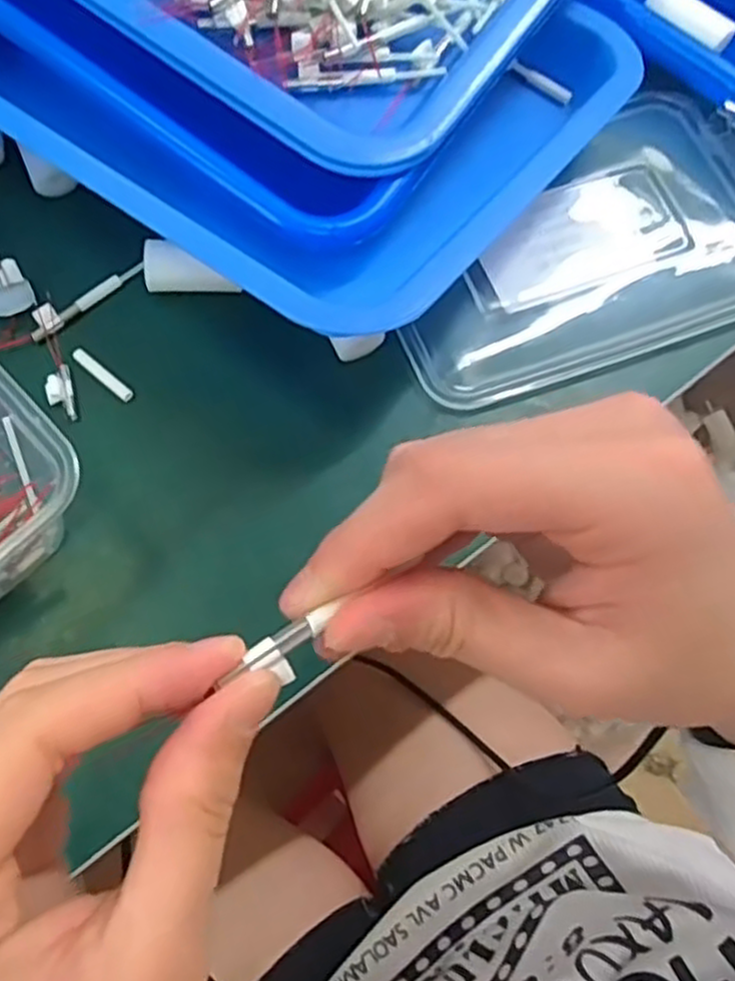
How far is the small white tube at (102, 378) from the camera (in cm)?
31.1
